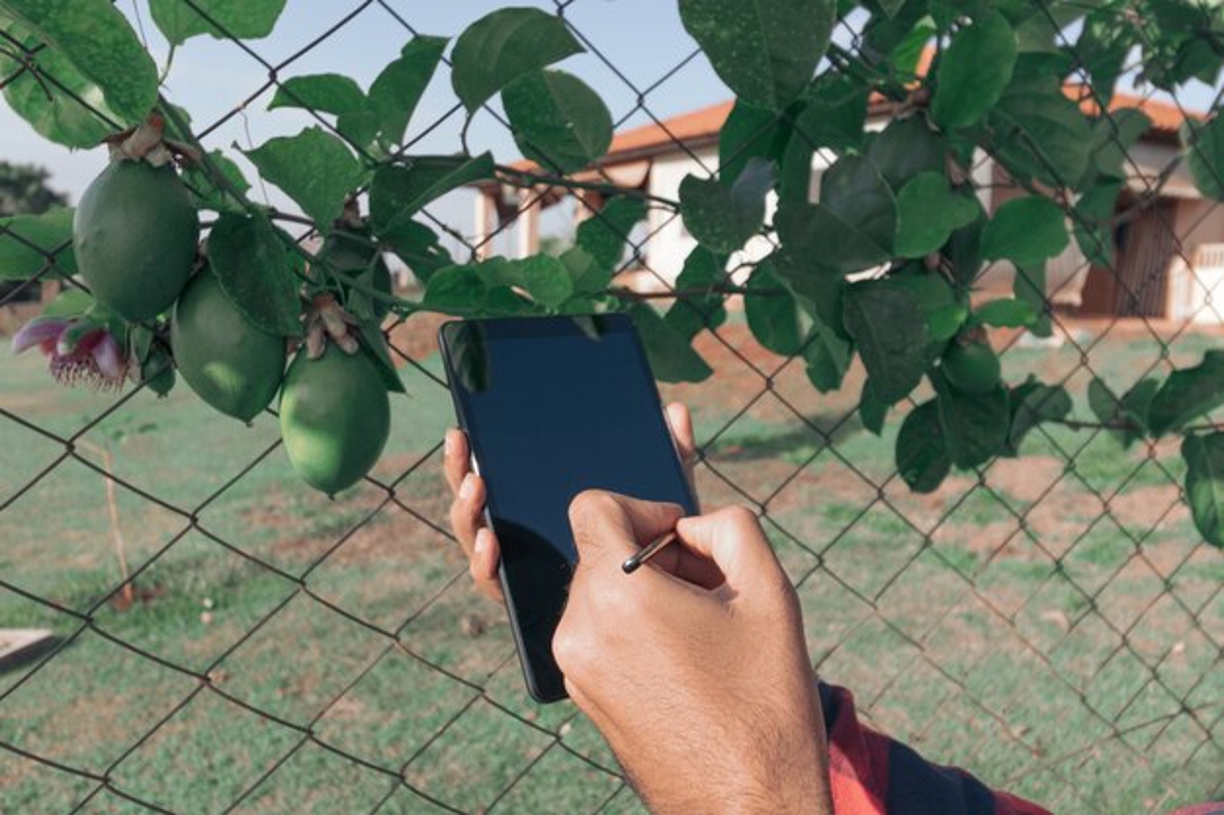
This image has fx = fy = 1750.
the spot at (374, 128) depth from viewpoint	896 mm
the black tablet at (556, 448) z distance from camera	874 mm
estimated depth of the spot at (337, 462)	838 mm
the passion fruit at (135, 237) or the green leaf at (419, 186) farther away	The green leaf
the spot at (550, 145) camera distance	994 mm
